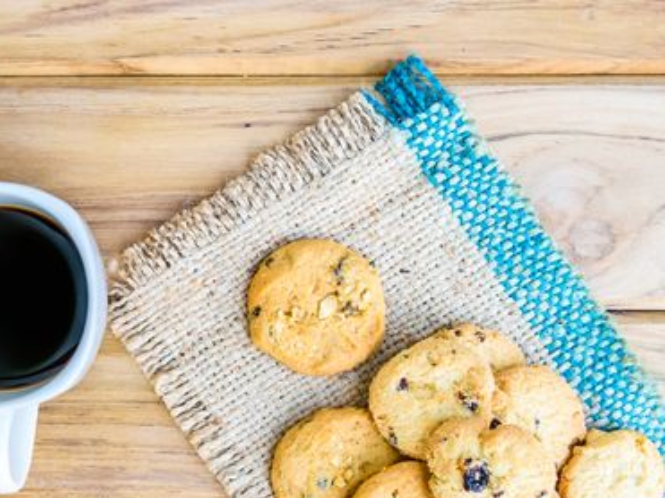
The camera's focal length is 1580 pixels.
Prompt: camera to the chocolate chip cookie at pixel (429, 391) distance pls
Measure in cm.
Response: 63.9 centimetres

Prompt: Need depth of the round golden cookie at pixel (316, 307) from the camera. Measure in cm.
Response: 65.0 centimetres

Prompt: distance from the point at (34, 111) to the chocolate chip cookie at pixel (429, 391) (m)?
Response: 0.207 metres

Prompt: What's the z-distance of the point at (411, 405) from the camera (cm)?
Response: 64.0 centimetres

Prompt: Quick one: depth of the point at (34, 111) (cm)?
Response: 68.1 centimetres

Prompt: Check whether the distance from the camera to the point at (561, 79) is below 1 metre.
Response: yes

